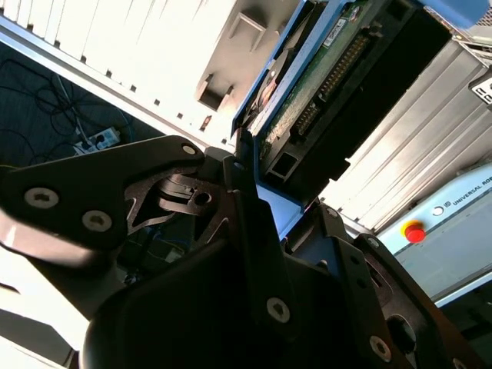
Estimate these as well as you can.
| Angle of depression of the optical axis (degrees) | 59 |
